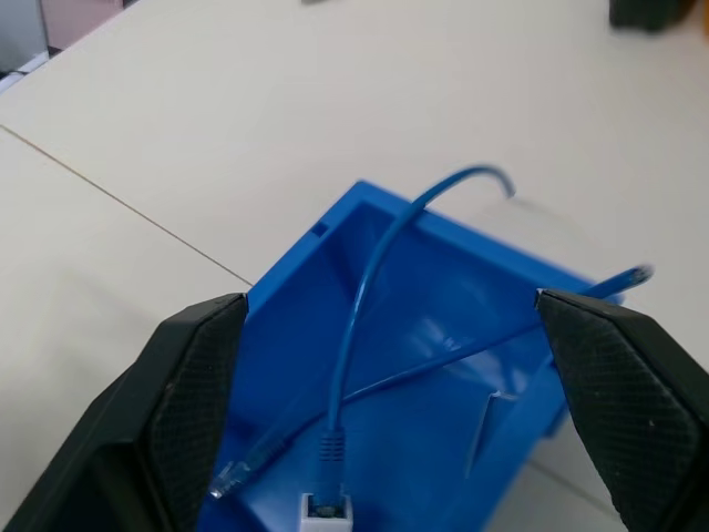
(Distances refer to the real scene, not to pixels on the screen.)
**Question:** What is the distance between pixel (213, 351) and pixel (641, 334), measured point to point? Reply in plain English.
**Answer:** Measured in 3D, the distance from pixel (213, 351) to pixel (641, 334) is 7.3 cm.

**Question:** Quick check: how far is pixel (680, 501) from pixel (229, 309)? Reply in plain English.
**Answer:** Between pixel (680, 501) and pixel (229, 309), the distance is 8.0 cm.

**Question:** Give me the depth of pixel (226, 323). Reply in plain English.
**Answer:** The z-distance from the camera to pixel (226, 323) is 8.8 cm.

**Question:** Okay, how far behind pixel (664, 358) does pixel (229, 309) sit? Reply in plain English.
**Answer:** Compared with pixel (664, 358), pixel (229, 309) is farther from the lens by 2.3 cm.

